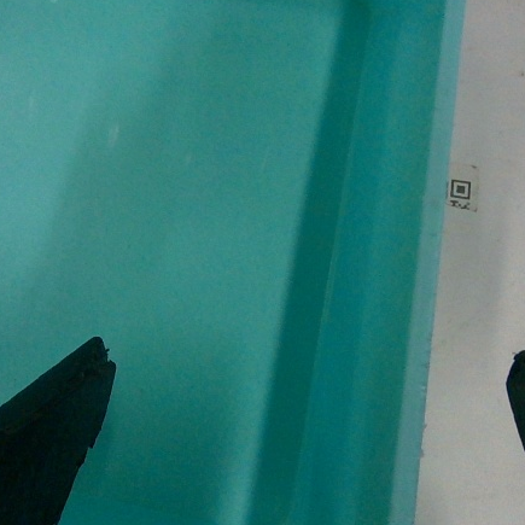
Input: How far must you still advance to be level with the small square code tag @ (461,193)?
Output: 4.1 inches
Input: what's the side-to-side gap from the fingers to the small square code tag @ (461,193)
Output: right 2.7 inches
